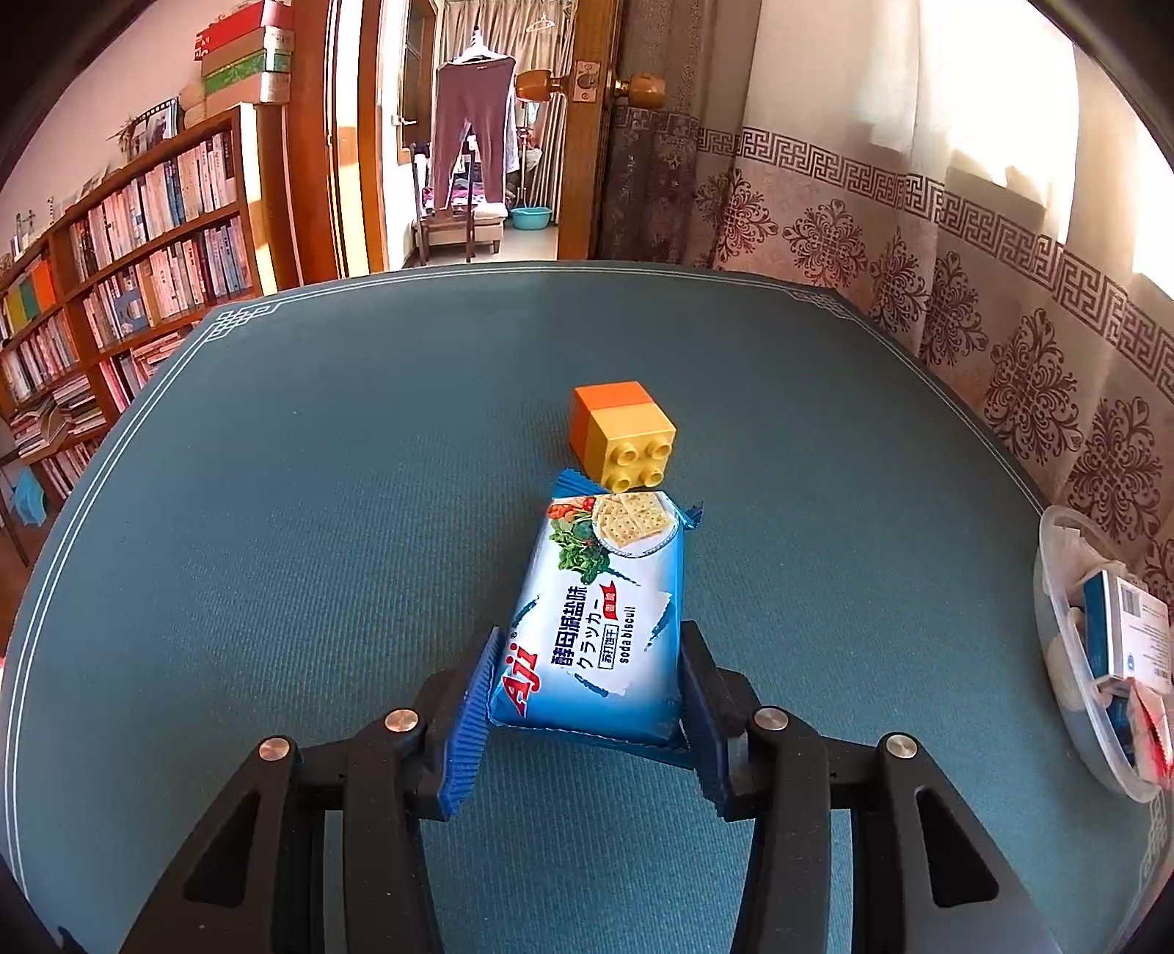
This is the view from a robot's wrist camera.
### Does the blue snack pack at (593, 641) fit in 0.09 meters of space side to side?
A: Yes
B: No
A

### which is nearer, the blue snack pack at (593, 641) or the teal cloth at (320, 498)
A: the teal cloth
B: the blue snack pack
B

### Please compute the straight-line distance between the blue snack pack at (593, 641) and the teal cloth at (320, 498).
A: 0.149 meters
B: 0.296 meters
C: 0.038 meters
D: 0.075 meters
A

